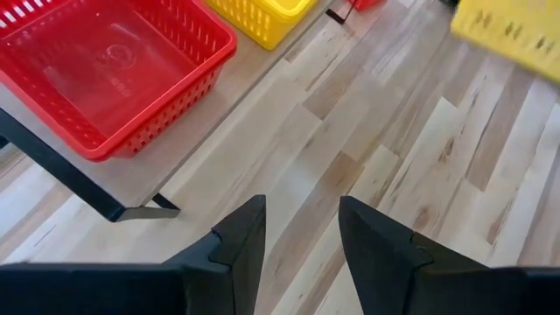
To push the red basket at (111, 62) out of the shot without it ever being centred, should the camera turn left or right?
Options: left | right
right
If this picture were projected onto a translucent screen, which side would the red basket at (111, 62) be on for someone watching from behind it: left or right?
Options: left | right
right
